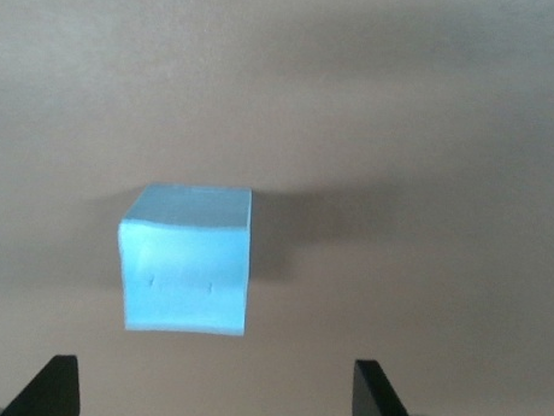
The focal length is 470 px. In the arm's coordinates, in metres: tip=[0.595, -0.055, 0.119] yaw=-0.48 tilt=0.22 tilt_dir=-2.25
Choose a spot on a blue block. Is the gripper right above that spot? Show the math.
Blue block: pixel (186, 261)
Where the gripper would land: (229, 300)
Offset right in the image ≈ -0.020 m
Offset up in the image ≈ 0.021 m
Image right, in the arm's axes = (cos(yaw), sin(yaw)) = (cos(-0.48), sin(-0.48)) = (0.887, -0.462)
Image up, in the arm's axes = (-sin(yaw), cos(yaw)) = (0.462, 0.887)
Move = offset right × image right + offset up × image up = -0.020 × (0.887, -0.462) + 0.021 × (0.462, 0.887) = (-0.008, 0.028) m
Goal = tip + move = (0.595, -0.055) + (-0.008, 0.028) = (0.587, -0.027) m
Distance to move = √((-0.008)² + 0.028²) = 0.029 m
Lined up (within 0.02 m)? 0.029 ≥ 0.02, so no
